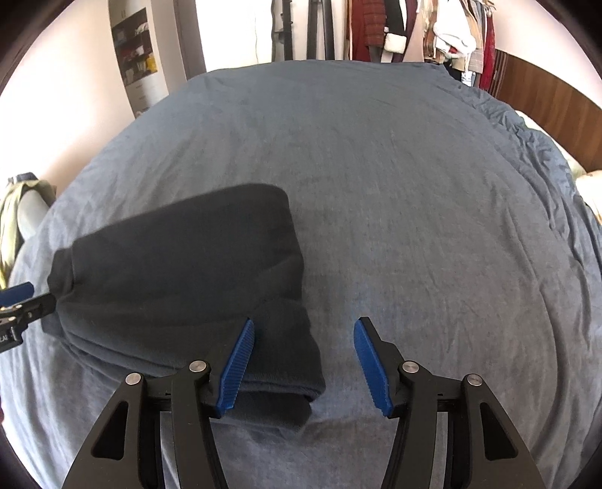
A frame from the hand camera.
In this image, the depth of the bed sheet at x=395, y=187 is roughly 0.265m.
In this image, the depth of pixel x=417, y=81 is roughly 0.697m.
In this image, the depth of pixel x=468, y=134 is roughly 0.405m.
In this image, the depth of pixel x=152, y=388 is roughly 0.061m.
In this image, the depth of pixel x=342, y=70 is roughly 0.720m.
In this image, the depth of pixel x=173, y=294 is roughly 0.141m.
